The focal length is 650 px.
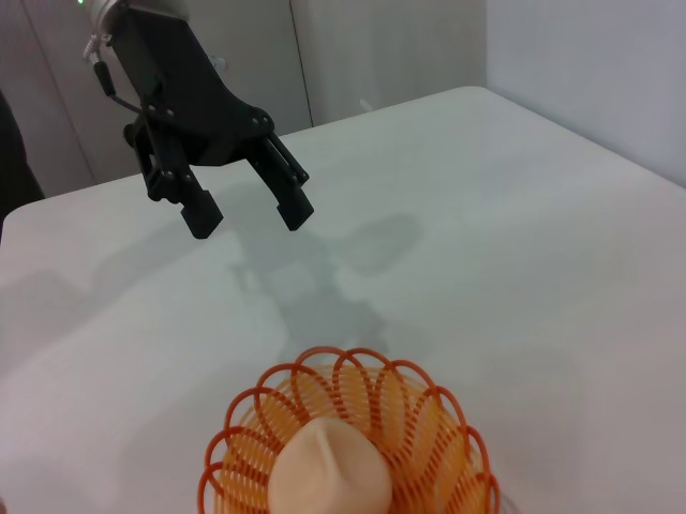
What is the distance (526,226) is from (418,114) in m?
0.298

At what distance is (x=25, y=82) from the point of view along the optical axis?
1566 mm

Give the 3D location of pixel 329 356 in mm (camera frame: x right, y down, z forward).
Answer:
(-15, 70, 469)

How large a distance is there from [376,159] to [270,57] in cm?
117.6

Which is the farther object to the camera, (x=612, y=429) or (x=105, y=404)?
(x=105, y=404)

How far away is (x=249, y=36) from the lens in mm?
1739

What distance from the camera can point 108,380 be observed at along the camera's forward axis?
1.558 feet

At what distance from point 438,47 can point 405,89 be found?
18.7cm

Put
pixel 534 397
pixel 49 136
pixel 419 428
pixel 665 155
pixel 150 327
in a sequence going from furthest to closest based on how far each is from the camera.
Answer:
pixel 49 136 > pixel 665 155 > pixel 150 327 > pixel 534 397 > pixel 419 428

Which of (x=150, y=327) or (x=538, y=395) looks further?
(x=150, y=327)

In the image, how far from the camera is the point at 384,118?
2.716 feet

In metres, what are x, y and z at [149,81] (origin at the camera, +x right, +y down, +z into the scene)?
(-0.110, -0.097, 0.359)

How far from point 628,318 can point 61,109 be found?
153.4cm

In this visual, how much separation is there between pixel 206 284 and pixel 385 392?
0.244 metres

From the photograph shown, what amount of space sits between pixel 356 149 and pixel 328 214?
0.490ft

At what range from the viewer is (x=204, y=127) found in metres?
0.355

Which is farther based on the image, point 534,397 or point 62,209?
point 62,209

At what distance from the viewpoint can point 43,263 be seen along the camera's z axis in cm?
61.9

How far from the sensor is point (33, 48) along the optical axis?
5.027 feet

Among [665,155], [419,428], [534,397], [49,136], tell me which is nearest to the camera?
[419,428]

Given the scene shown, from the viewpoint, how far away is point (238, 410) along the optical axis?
422 mm

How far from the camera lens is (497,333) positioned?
473 mm

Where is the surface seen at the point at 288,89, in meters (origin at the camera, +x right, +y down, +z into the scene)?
(-0.177, -0.488, 1.870)
